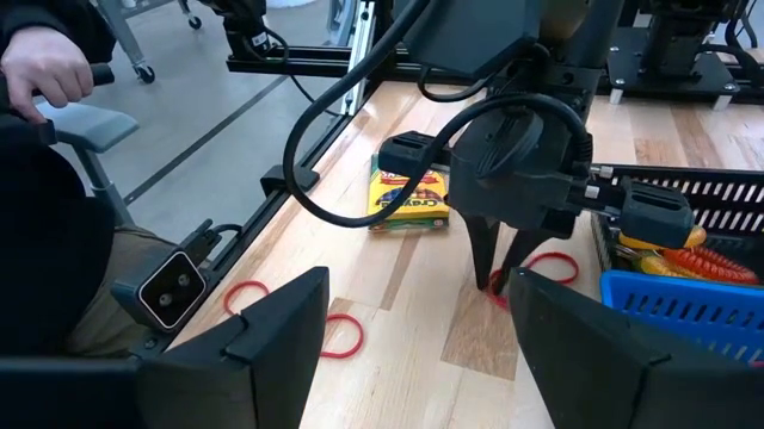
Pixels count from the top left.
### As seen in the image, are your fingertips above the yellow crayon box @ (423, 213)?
No.

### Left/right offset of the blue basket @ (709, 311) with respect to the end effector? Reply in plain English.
Best guess: 170 mm to the right.

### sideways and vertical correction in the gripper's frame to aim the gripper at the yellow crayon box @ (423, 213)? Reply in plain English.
The gripper should go 25 mm to the right and 63 mm down.

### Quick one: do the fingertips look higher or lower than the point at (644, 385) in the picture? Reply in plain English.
In the picture, the fingertips appear higher than the point at (644, 385).

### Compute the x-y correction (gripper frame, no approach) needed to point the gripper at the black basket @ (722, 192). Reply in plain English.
In the tool frame, pointing the fingers straight at the black basket @ (722, 192) calls for a shift of 241 mm to the right and 28 mm down.

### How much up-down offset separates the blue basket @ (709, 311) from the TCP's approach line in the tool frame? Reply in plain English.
Looks like 69 mm down.

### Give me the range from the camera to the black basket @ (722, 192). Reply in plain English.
284 mm.

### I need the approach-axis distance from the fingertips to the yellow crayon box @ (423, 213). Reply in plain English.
About 224 mm, forward only.

